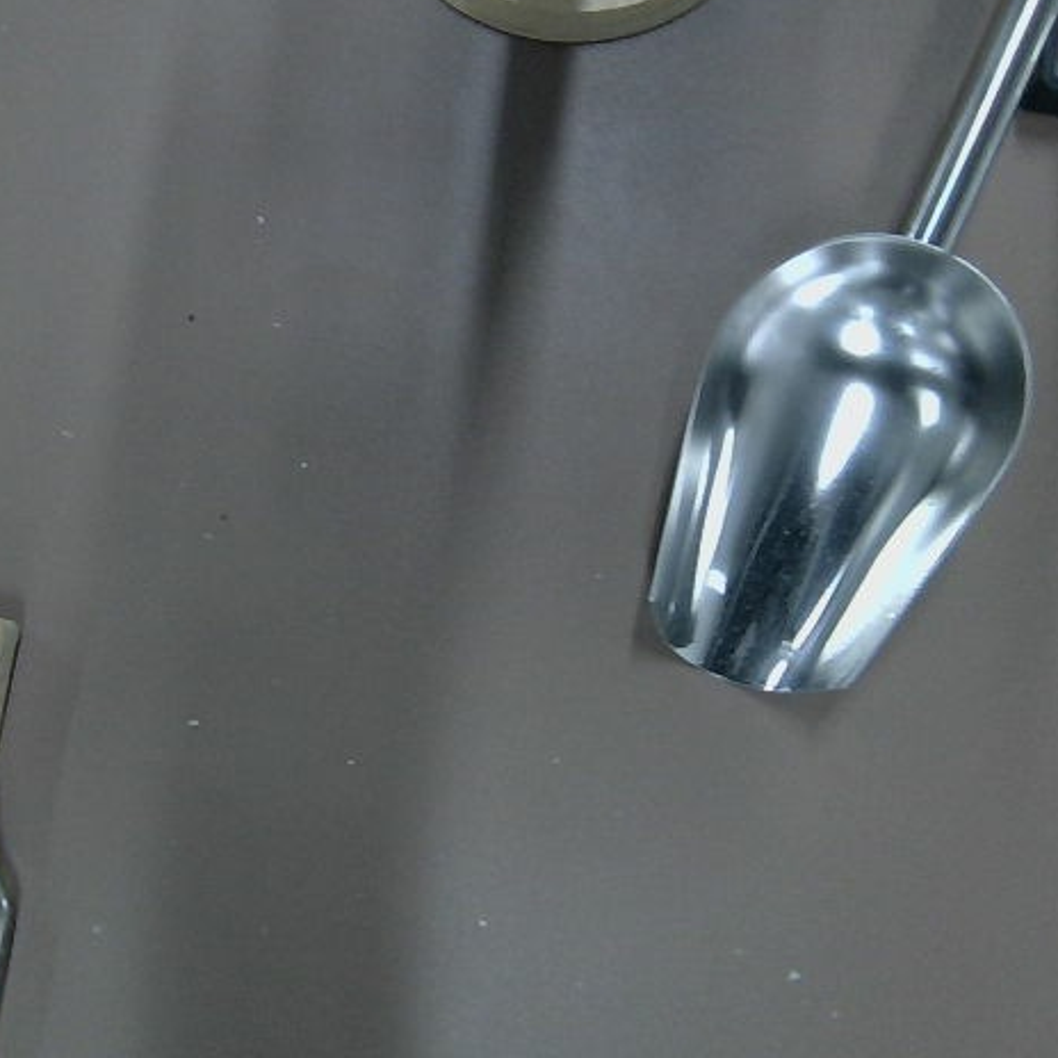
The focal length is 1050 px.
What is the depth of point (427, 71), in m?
0.386
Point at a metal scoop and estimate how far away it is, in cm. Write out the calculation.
Location: (842, 464)
Edges: (792, 258), (1024, 420)
Span in the image = sqrt((1024 - 792)^2 + (420 - 258)^2) = 283 px
Physical span ≈ 8.7 cm
Depth = focal length * physical span / span in the image = 1050 * 8.7 / 283 = 32.3 cm
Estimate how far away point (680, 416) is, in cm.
36.8
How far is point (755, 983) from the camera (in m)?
0.347
